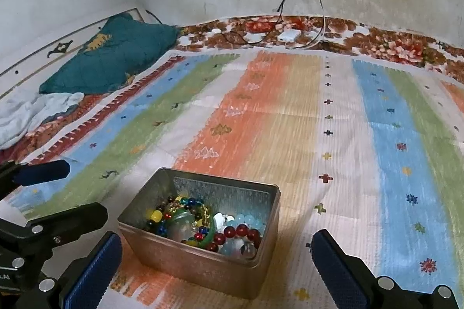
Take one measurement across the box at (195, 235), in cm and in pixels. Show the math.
Physical size ≈ 11.4 cm
Opposite edges: (189, 281), (205, 174)
Apparent size = √((205 − 189)² + (281 − 174)²) = 108 px
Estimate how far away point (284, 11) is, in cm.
91.9
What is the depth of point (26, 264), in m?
0.076
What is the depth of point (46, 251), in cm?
9.3
